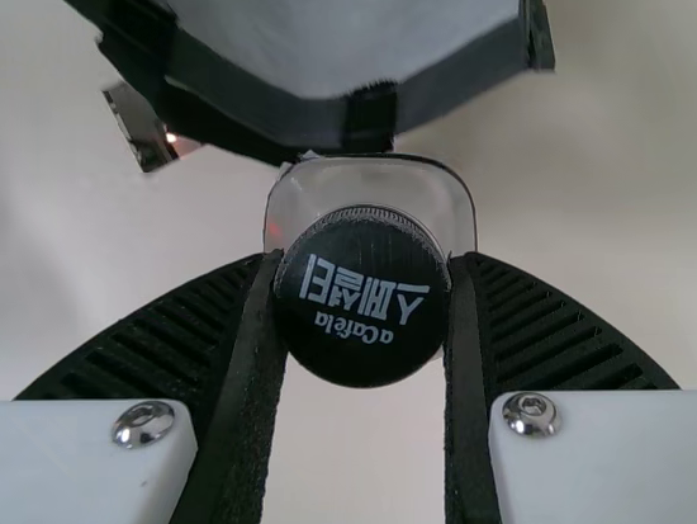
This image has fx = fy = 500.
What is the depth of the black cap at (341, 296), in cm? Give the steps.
Real size ≈ 3.6 cm
Edges: (275, 296), (447, 296)
Size in pixels = 447 - 275 = 172 px
Distance = focal length × real size / size in pixels = 500 × 3.6 / 172 = 10.5 cm
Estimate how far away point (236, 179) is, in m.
0.34
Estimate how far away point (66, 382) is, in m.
0.07
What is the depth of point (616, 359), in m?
0.08
